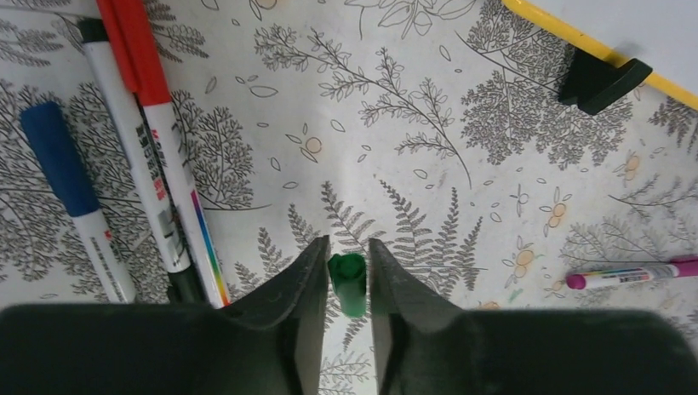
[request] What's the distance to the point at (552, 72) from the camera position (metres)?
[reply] 0.195 meters
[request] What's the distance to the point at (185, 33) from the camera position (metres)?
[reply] 0.141 meters
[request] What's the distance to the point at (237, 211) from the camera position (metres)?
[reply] 0.168 meters
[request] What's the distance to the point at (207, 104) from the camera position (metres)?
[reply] 0.151 meters
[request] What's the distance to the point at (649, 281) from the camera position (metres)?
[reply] 0.280 meters
